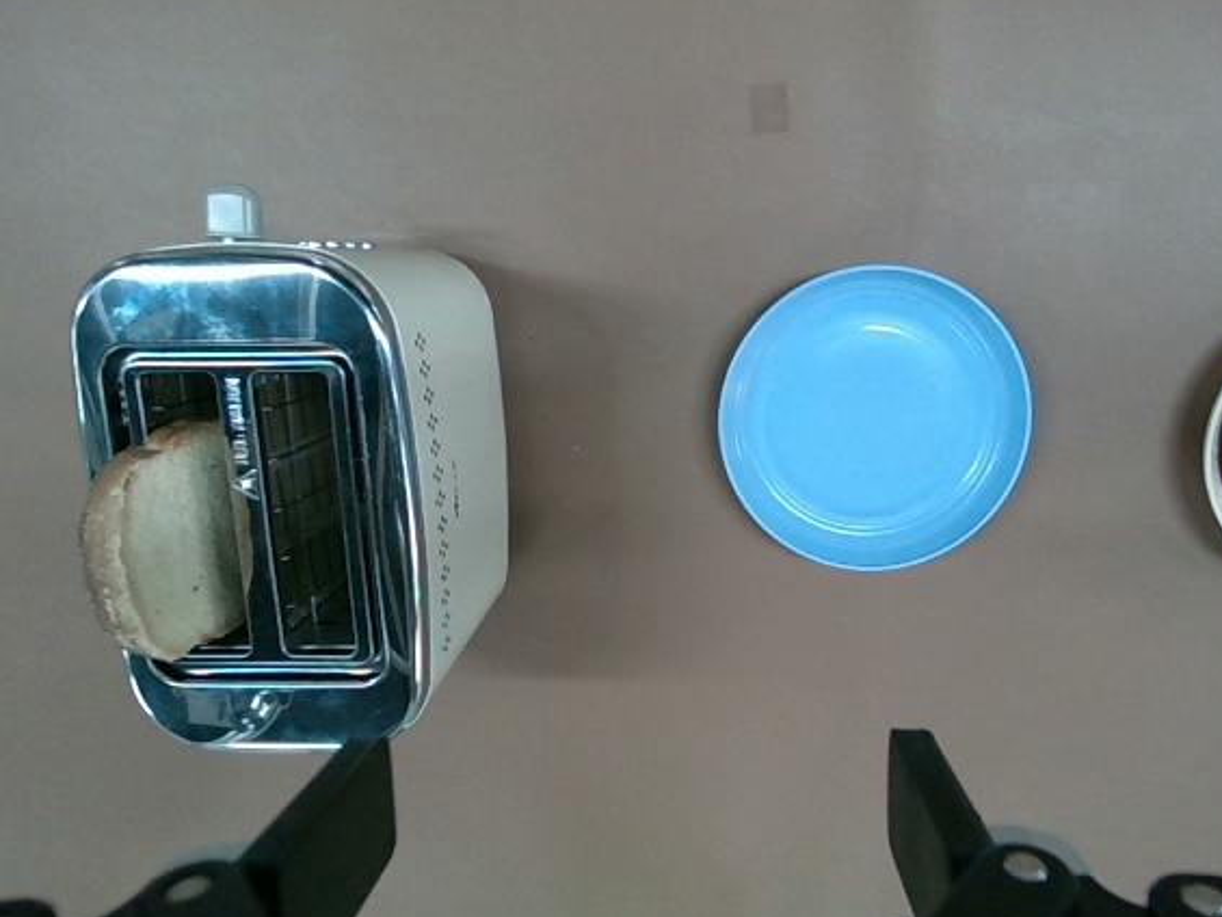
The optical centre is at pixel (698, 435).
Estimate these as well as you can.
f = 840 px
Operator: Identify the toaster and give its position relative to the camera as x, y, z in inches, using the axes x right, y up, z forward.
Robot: (-6.2, 1.3, 14.6)
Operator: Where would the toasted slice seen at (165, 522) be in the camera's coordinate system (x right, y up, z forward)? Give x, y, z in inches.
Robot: (-9.3, -1.5, 14.5)
